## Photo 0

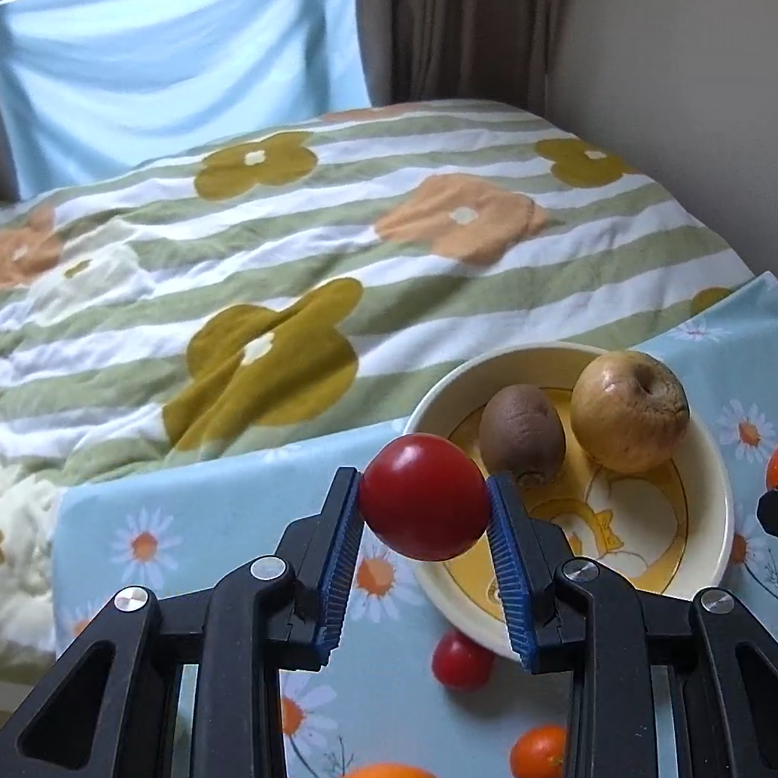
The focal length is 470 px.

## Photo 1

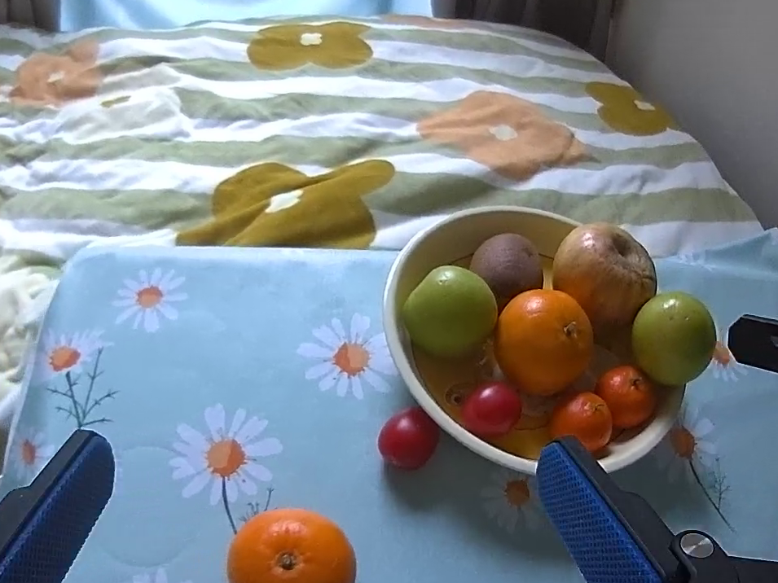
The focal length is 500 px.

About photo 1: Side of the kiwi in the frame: right.
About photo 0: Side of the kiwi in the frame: right.
